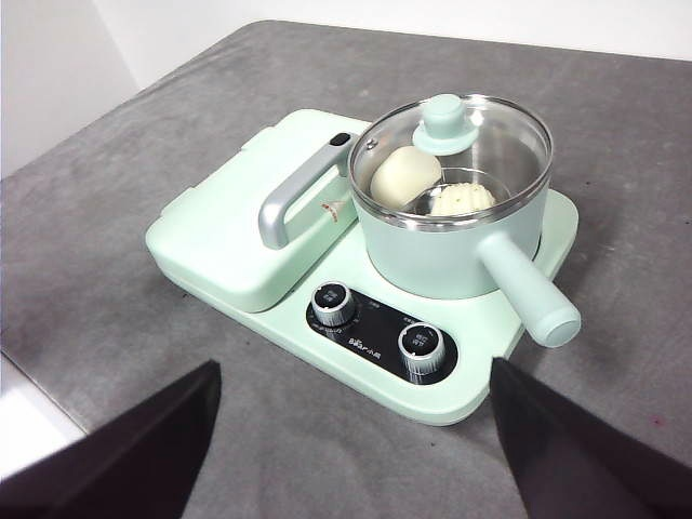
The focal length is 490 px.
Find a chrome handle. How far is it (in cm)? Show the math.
Pixel: (332, 154)
Edge pixels: (262, 238), (351, 133)
Size in pixels = √((351 - 262)² + (238 - 133)²) = 138 px
Real size ≈ 13.1 cm
Distance = focal length × real size / size in pixels = 490 × 13.1 / 138 = 46.5 cm
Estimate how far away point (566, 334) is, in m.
0.299
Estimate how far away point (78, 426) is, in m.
0.450
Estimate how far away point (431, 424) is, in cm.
34.7
